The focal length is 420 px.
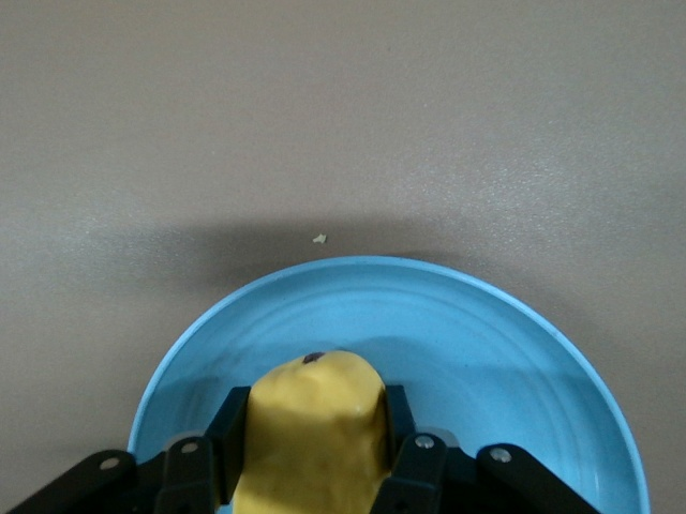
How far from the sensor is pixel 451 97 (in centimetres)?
16.5

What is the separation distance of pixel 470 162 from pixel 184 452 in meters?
0.141

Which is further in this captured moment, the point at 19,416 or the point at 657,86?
the point at 19,416

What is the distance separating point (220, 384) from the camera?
175mm

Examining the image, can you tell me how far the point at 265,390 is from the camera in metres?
0.141

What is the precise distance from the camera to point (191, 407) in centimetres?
17.5

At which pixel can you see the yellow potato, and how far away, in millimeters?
(312, 438), 131 millimeters

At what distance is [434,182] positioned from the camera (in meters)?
0.168

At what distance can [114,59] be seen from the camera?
0.181 metres

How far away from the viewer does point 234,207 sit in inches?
7.05

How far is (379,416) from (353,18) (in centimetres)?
15.4

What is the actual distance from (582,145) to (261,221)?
13.3 cm

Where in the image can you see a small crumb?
(318, 237)

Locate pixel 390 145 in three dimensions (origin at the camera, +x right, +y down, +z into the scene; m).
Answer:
(0.018, -0.046, 0.169)

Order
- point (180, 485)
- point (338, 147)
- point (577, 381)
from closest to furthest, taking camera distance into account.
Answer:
point (180, 485) < point (577, 381) < point (338, 147)

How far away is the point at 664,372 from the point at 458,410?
81 mm

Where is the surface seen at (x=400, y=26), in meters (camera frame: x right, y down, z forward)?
(0.022, -0.094, 0.166)

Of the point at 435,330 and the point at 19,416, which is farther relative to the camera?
the point at 19,416

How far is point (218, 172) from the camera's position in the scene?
17.9 cm
